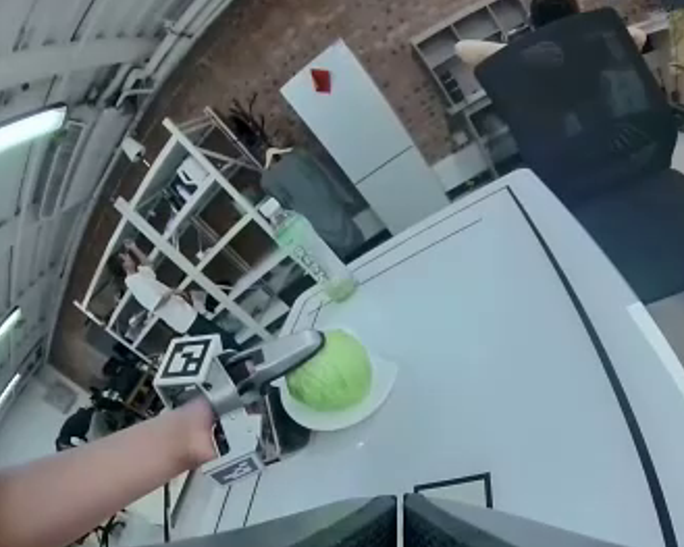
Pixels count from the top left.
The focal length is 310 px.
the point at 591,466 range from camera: 13.1 cm
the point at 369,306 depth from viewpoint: 51.6 cm
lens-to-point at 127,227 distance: 297.9 cm
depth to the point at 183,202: 284.4 cm
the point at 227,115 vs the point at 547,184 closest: the point at 547,184
